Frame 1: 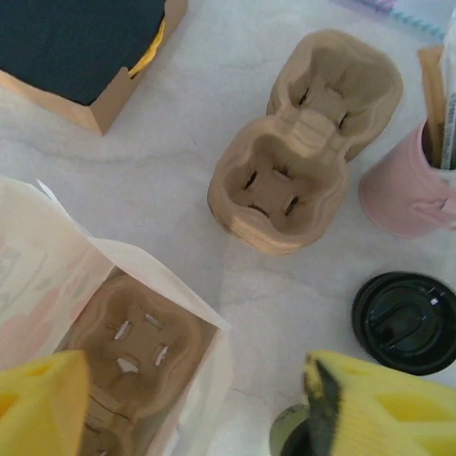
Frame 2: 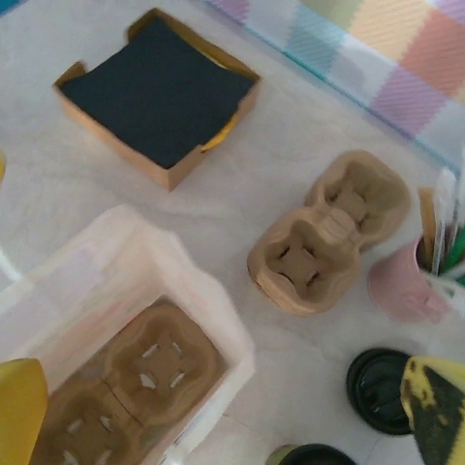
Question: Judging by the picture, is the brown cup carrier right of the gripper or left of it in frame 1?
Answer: Left

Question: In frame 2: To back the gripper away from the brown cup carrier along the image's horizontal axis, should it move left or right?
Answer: Left

